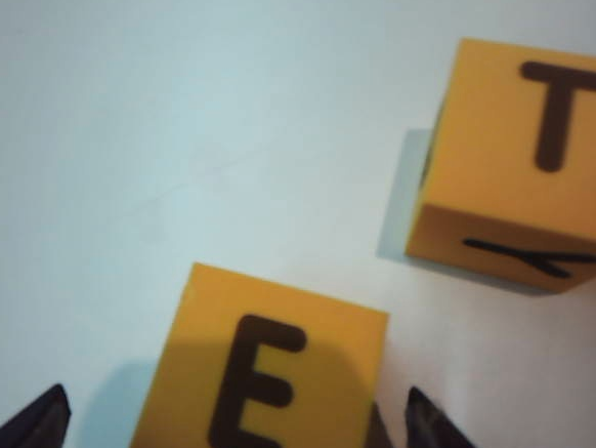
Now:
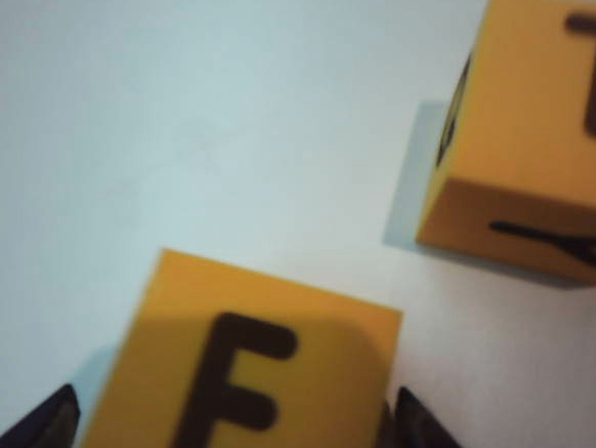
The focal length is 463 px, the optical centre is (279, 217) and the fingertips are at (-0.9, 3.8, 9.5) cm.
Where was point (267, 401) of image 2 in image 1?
[284, 384]
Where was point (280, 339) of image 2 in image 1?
[292, 336]
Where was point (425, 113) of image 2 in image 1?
[411, 139]
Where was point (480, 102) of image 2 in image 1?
[451, 140]
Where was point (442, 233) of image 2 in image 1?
[426, 248]
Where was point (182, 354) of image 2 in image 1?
[215, 348]
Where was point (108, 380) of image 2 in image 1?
[156, 371]
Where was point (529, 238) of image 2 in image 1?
[497, 252]
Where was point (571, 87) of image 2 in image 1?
[525, 126]
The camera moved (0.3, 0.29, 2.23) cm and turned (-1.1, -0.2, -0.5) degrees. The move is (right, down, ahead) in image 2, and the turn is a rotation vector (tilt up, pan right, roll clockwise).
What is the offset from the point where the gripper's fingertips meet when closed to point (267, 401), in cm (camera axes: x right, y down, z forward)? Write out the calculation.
In image 1: (284, 384)
Lens distortion: small
Without the rotation = (284, 384) rotated by (1.1, 0.2, 0.5) degrees = (284, 374)
Shift in y = 374 − 401 = -27 px
Pixels from centre = 374 − 217 = 157 px
Depth = (focal length × move down − pixels from centre × move ahead) / shift = (463 × 0.29 − 157 × 2.23) / (-27) = (134.27 − 350.11) / (-27) = -215.84 / (-27) = 8.0 cm
Right of the camera = (x − centre x) × depth / focal length = (267 − 279) × 8.0 / 463 = -0.2 cm
Down from the camera = (y − centre y) × depth / focal length = (401 − 217) × 8.0 / 463 = 3.2 cm
From the fingertips = (right, down, depth) − fingertips = (-0.2, 3.2, 8.0) − (-0.9, 3.8, 9.5) = (0.7, -0.6, -1.5) cm
Between the fingers? maybe
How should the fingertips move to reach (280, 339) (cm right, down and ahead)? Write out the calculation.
In image 1: (292, 336)
Lens distortion: small
Without the rotation = (292, 336) rotated by (1.1, 0.2, 0.5) degrees = (293, 327)
Shift in x = 293 − 280 = 13 px
Pixels from centre = 293 − 279 = 14 px
Depth = (focal length × move right − pixels from centre × move ahead) / shift = (463 × 0.3 − 14 × 2.23) / 13 = (138.9 − 31.22) / 13 = 107.68 / 13 = 8.3 cm
Right of the camera = (x − centre x) × depth / focal length = (280 − 279) × 8.3 / 463 = 0.0 cm
Down from the camera = (y − centre y) × depth / focal length = (339 − 217) × 8.3 / 463 = 2.2 cm
From the fingertips = (right, down, depth) − fingertips = (0.0, 2.2, 8.3) − (-0.9, 3.8, 9.5) = (0.9, -1.6, -1.2) cm
Between the fingers? no
